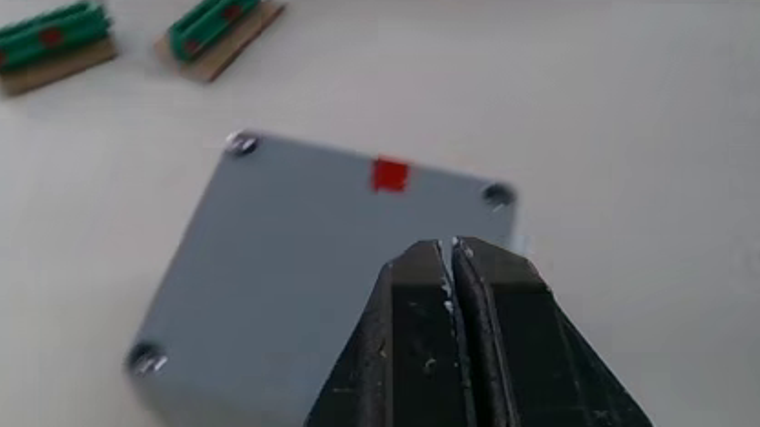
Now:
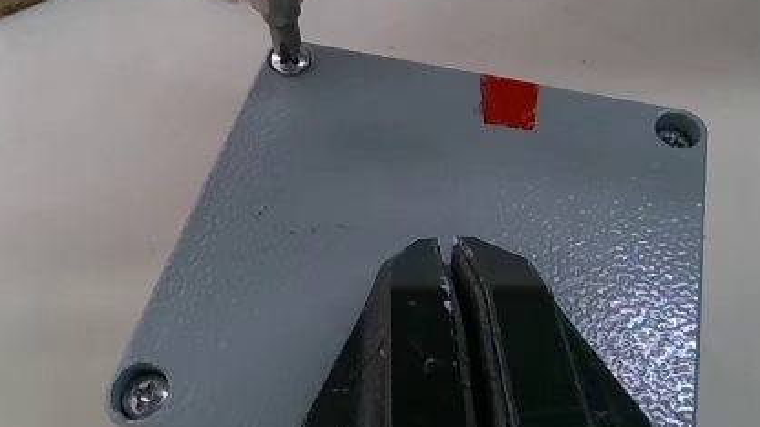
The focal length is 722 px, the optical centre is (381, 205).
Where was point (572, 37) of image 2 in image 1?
[463, 118]
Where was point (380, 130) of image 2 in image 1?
[304, 189]
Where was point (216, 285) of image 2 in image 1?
[195, 286]
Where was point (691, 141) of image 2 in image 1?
[509, 200]
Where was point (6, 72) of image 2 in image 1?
[25, 137]
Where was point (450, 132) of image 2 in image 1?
[349, 190]
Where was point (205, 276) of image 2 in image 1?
[188, 280]
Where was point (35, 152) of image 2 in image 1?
[49, 200]
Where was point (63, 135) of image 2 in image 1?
[71, 188]
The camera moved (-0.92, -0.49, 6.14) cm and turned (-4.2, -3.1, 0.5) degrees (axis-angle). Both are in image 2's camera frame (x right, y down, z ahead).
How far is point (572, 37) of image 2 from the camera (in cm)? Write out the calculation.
In image 1: (463, 118)
Lens distortion: small
Without the rotation = (463, 118) rotated by (4.2, 3.1, -0.5) degrees = (503, 62)
Shift in x = 503 - 572 = -69 px
Pixels from centre = 503 - 381 = 122 px
Depth = (focal length · move right - pixels from centre · move ahead) / shift = (722 · (-0.92) - 122 · 6.14) / (-69) = (-664.24 - 749.08) / (-69) = -1413.32 / (-69) = 20.5 cm
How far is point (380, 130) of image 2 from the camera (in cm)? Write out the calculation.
In image 1: (304, 189)
Lens distortion: small
Without the rotation = (304, 189) rotated by (4.2, 3.1, -0.5) degrees = (343, 137)
Shift in x = 343 - 380 = -37 px
Pixels from centre = 343 - 381 = -38 px
Depth = (focal length · move right - pixels from centre · move ahead) / shift = (722 · (-0.92) - (-38) · 6.14) / (-37) = (-664.24 - (-233.32)) / (-37) = -430.92 / (-37) = 11.6 cm
